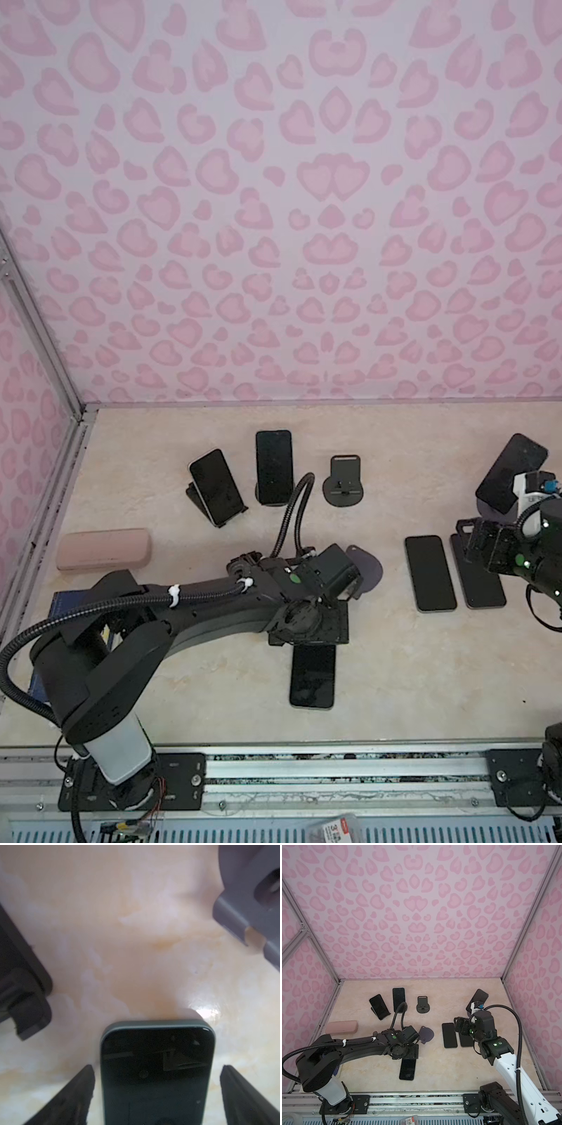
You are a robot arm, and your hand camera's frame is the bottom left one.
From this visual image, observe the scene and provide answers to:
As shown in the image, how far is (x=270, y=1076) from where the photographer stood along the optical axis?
0.118 metres

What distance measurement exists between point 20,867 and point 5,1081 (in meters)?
0.114

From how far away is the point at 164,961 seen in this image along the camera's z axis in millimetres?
92

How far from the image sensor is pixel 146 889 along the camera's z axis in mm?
83

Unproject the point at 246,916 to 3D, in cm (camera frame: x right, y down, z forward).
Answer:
(4.9, -3.0, 6.7)

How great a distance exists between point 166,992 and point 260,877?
0.067 m

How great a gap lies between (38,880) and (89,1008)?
65mm

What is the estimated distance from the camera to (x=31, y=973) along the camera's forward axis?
84 mm

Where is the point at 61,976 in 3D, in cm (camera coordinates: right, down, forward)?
(-4.3, -0.5, 9.2)

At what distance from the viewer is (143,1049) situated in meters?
0.094

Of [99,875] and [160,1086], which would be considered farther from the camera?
[160,1086]

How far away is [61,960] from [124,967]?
0.109ft

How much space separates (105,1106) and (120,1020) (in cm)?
5.3

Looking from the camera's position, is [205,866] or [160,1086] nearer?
[205,866]

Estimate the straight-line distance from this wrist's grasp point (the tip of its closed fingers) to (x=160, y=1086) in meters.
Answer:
0.015

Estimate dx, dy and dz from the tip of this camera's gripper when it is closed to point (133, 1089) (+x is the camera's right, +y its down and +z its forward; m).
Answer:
(-0.014, 0.012, 0.008)

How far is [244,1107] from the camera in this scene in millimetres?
67

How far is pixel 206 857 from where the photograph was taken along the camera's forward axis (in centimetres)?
8.0

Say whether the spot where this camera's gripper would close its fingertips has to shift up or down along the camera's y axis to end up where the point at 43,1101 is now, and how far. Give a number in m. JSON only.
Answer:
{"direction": "down", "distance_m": 0.021}

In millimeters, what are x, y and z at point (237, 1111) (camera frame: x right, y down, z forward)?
(50, 60, 74)

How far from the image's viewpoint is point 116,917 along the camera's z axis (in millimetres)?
86

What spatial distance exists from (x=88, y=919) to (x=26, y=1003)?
0.047 meters

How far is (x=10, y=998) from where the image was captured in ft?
0.245

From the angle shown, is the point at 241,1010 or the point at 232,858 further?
the point at 241,1010

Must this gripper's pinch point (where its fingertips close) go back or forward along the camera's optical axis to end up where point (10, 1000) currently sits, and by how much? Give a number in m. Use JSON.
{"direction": "back", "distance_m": 0.019}
